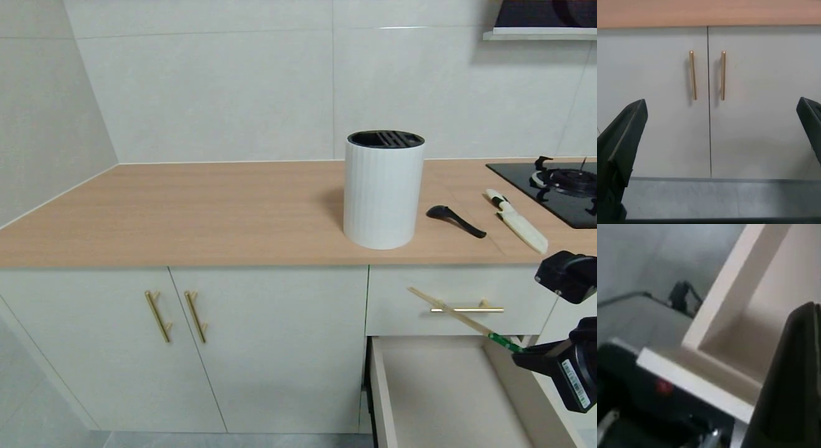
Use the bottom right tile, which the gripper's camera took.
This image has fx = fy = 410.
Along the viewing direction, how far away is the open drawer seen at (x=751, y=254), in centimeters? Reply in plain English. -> The distance between the lens and the open drawer seen at (x=751, y=254) is 45.6cm.
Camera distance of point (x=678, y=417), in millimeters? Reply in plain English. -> The camera sees point (x=678, y=417) at a depth of 742mm.
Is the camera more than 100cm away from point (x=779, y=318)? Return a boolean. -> False
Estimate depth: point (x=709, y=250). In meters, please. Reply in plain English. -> Point (x=709, y=250) lies at roughly 0.974m from the camera.
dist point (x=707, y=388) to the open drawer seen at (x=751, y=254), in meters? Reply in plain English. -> Between point (x=707, y=388) and the open drawer seen at (x=751, y=254), the distance is 0.168m.
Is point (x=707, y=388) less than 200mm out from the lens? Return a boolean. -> False
